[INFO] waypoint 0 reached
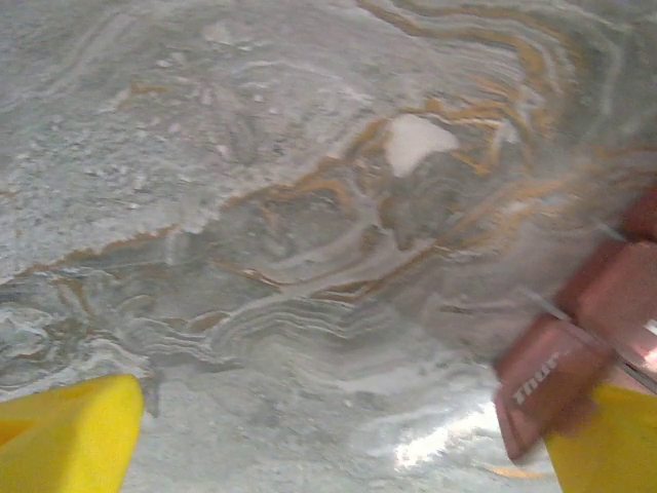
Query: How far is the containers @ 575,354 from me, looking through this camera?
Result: Approximately 10.1 cm
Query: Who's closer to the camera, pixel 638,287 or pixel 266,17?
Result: Pixel 638,287
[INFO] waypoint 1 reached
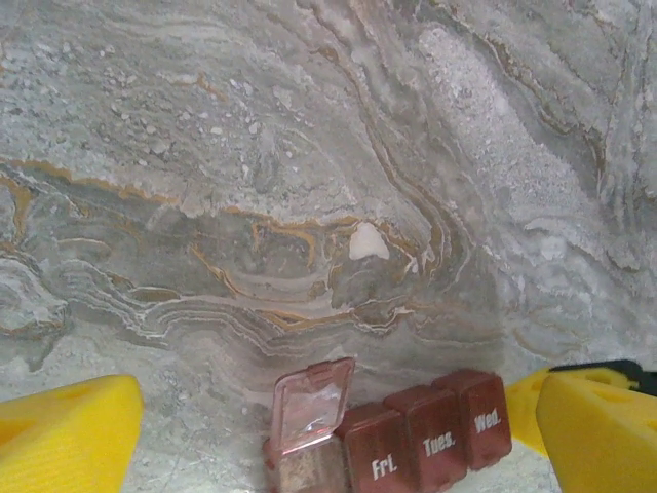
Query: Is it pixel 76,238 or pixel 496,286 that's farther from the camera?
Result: Pixel 496,286
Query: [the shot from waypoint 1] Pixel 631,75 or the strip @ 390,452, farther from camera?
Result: Pixel 631,75
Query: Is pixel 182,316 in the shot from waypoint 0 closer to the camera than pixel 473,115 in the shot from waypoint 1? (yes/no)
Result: Yes
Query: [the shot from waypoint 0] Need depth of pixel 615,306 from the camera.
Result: Approximately 10.2 cm
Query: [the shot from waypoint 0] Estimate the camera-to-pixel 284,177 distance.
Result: Approximately 13.5 cm
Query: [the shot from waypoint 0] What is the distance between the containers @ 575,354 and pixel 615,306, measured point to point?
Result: Approximately 1.6 cm
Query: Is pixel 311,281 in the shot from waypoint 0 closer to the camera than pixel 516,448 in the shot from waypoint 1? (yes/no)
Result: Yes
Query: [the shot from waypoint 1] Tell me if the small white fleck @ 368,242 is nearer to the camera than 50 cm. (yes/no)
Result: Yes
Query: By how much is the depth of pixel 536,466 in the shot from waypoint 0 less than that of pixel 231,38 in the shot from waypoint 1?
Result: 3.9 cm
